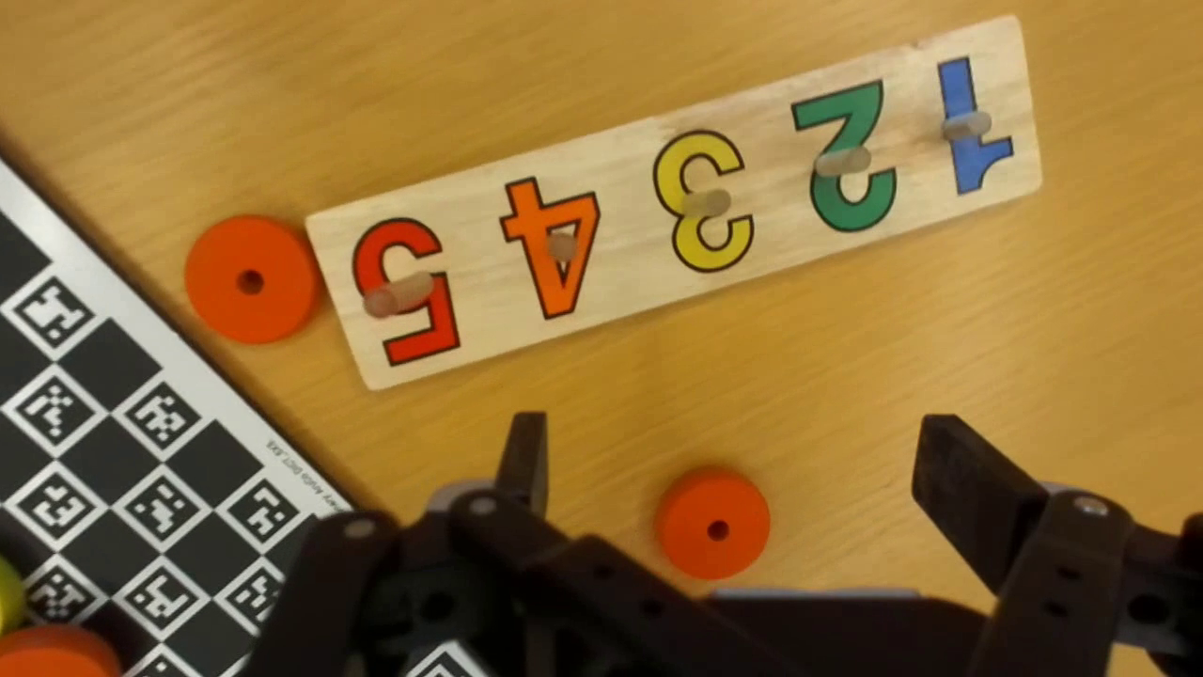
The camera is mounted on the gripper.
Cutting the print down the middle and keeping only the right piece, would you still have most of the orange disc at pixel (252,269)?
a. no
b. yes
a. no
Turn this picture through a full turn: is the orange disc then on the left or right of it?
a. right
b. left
b. left
